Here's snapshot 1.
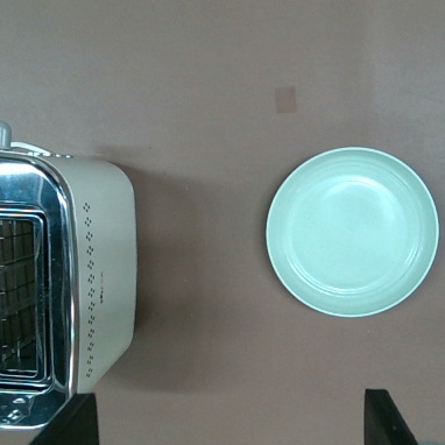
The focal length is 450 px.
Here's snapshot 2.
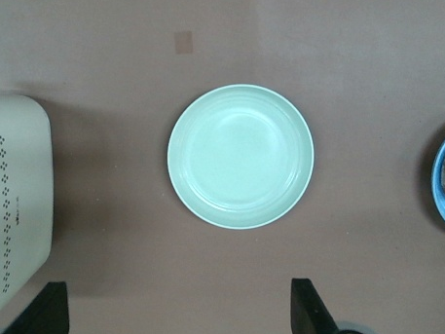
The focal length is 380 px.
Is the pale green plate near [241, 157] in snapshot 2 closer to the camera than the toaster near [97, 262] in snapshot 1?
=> No
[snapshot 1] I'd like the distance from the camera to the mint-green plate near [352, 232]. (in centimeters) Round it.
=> 54 cm
